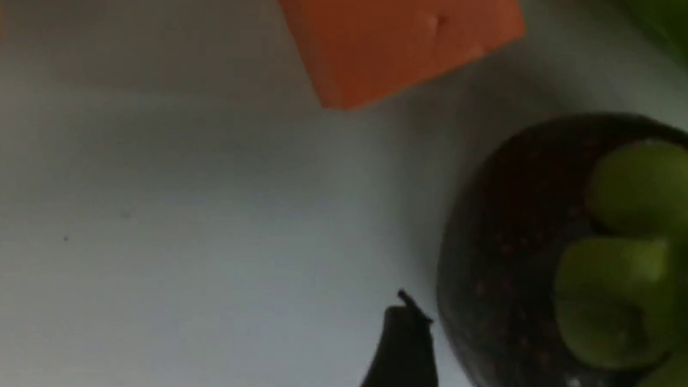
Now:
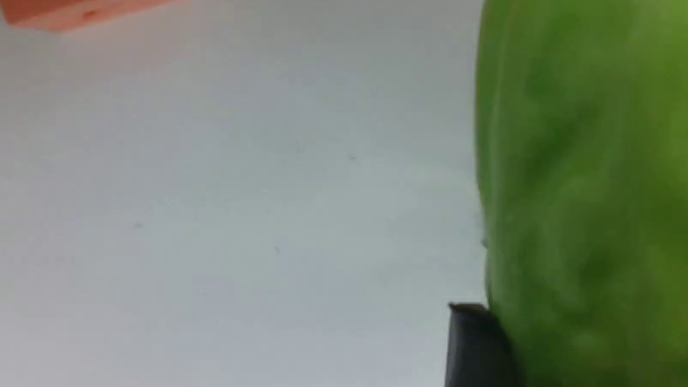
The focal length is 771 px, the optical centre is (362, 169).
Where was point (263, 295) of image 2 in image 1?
out of view
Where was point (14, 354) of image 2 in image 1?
out of view
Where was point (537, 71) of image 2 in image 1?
moved
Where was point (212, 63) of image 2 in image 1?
hidden
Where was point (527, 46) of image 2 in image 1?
moved
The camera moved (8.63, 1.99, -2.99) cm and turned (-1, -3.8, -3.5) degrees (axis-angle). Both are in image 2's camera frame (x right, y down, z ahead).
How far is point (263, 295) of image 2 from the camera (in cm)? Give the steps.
Same point in image 1: out of view, so can't triangulate
Estimated depth ≈ 20.7 cm
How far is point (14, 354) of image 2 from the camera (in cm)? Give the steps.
Same point in image 1: out of view, so can't triangulate
Estimated depth ≈ 20.1 cm
